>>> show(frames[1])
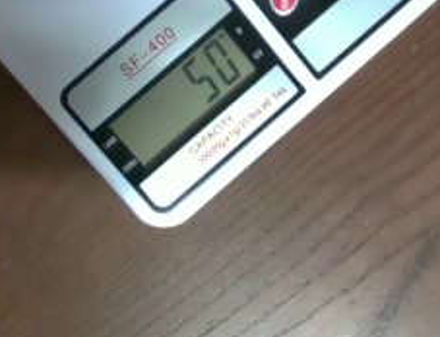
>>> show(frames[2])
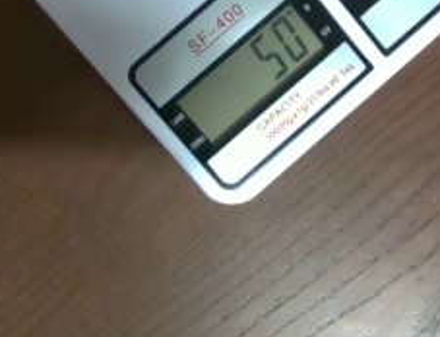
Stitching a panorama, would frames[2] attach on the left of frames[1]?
yes

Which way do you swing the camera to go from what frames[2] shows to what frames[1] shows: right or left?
right

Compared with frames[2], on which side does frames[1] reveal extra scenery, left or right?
right

